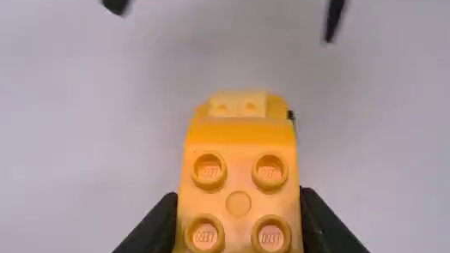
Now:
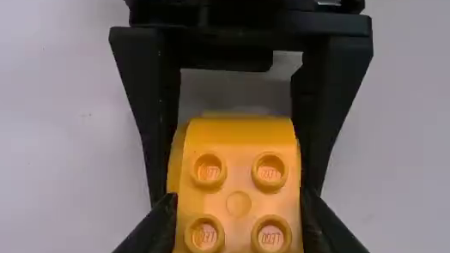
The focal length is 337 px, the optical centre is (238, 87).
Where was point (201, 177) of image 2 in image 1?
moved
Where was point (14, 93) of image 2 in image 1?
[75, 105]
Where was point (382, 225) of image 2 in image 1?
[368, 171]
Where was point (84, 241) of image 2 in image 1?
[142, 205]
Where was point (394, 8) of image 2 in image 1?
out of view
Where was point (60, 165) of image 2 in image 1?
[117, 154]
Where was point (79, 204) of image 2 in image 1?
[135, 180]
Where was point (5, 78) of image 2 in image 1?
[67, 94]
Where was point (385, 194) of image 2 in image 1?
[370, 147]
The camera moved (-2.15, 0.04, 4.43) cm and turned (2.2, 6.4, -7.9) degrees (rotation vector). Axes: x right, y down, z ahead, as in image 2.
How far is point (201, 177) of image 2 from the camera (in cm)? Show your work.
Same point in image 1: it moved, so can't triangulate
Depth ≈ 8.9 cm
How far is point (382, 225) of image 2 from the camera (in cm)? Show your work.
Same point in image 1: (368, 171)
Lens distortion: small
Without the rotation = (368, 171) rotated by (-2.2, -6.4, 7.9) degrees = (315, 196)
Shift in x = 315 - 382 = -67 px
Pixels from centre = 315 - 238 = 77 px
Depth = (focal length × move right - pixels from centre × move ahead) / shift = (337 × (-2.15) - 77 × 4.43) / (-67) = (-724.55 - 341.11) / (-67) = -1065.66 / (-67) = 15.9 cm
